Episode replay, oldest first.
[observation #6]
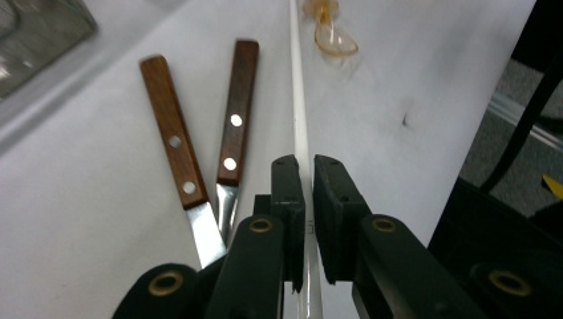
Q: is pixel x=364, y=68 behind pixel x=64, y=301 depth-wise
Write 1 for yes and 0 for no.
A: 1
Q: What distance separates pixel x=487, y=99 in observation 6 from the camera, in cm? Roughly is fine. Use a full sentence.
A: As far as I can tell, pixel x=487, y=99 in observation 6 is 21 centimeters from the camera.
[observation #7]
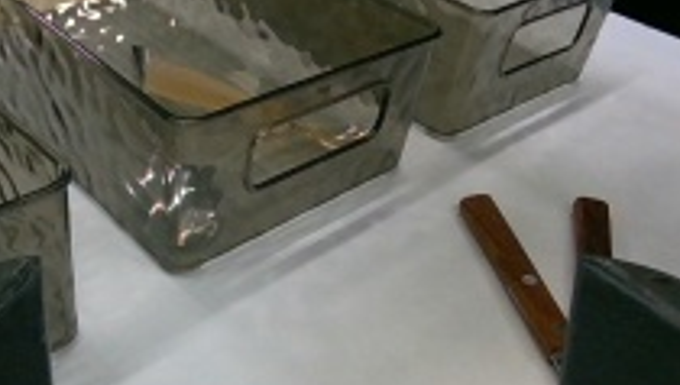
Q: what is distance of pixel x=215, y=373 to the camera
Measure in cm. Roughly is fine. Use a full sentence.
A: The estimated depth of pixel x=215, y=373 from the camera is 25 centimeters.
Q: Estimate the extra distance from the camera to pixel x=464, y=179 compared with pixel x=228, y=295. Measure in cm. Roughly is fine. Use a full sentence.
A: The range offset of pixel x=464, y=179 beyond pixel x=228, y=295 is 10 centimeters.
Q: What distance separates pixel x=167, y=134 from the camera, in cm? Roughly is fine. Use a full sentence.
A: Looking through the camera, pixel x=167, y=134 is about 25 centimeters away.
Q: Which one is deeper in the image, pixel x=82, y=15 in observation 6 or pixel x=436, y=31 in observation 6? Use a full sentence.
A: Between pixel x=436, y=31 in observation 6 and pixel x=82, y=15 in observation 6, the greater distance from the camera belongs to pixel x=436, y=31 in observation 6.
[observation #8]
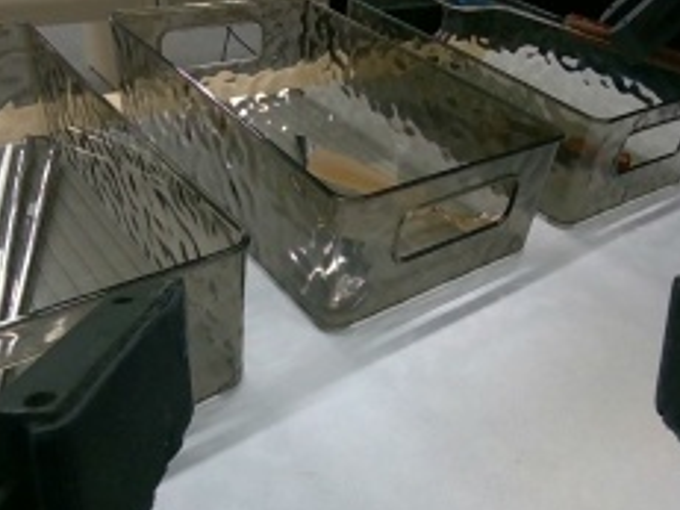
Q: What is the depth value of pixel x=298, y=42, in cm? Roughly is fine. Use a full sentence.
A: The estimated depth of pixel x=298, y=42 from the camera is 52 centimeters.
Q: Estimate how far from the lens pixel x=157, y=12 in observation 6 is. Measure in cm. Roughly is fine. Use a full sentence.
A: The depth of pixel x=157, y=12 in observation 6 is 20 centimeters.
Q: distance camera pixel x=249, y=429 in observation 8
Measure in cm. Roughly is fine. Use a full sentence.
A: The distance between the lens and pixel x=249, y=429 in observation 8 is 26 centimeters.
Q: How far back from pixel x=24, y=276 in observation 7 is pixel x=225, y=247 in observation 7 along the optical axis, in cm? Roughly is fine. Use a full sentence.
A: Seen from the camera, pixel x=225, y=247 in observation 7 lies further off than pixel x=24, y=276 in observation 7 by about 21 centimeters.
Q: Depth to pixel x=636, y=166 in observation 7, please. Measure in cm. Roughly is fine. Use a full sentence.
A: Along the camera's viewing axis, pixel x=636, y=166 in observation 7 is 42 centimeters out.
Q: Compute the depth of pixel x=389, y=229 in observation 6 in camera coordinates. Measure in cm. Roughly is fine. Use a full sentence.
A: The estimated depth of pixel x=389, y=229 in observation 6 from the camera is 6 centimeters.
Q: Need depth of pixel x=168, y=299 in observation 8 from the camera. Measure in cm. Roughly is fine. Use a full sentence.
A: Relative to the camera, pixel x=168, y=299 in observation 8 sits at a depth of 9 centimeters.
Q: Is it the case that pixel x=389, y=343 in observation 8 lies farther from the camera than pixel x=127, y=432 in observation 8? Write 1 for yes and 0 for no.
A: 1
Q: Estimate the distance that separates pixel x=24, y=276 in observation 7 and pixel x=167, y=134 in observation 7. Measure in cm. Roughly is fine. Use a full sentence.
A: Pixel x=24, y=276 in observation 7 and pixel x=167, y=134 in observation 7 are 17 centimeters apart.
